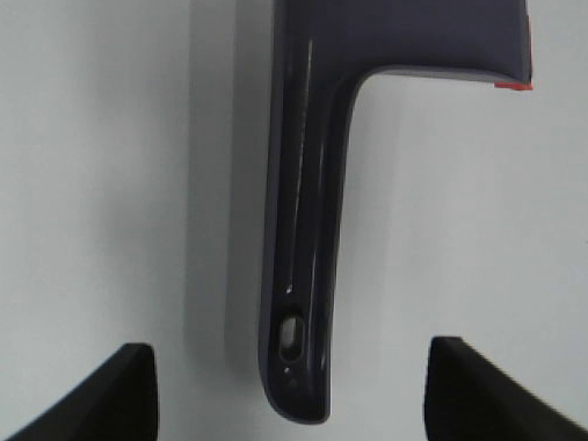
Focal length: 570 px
Is the dustpan handle at <307, 280> within 0.018 m of the gripper's line of approach?
1) No
2) Yes
-> 1) No
Report the distance the dustpan handle at <307, 280> lies ahead of the fingertips along the gripper's heading.
1) 0.128 m
2) 0.243 m
-> 1) 0.128 m
